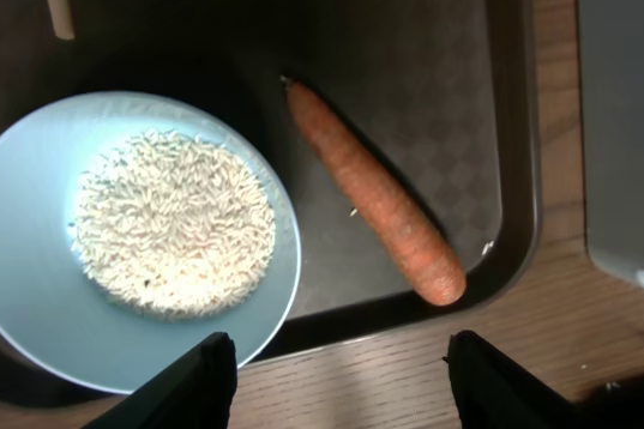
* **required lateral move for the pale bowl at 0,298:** left
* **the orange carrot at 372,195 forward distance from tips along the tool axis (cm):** 9.0
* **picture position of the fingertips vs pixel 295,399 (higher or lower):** higher
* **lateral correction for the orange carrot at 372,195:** right
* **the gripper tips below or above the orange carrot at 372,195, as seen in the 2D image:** below
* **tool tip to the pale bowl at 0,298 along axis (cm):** 4.5
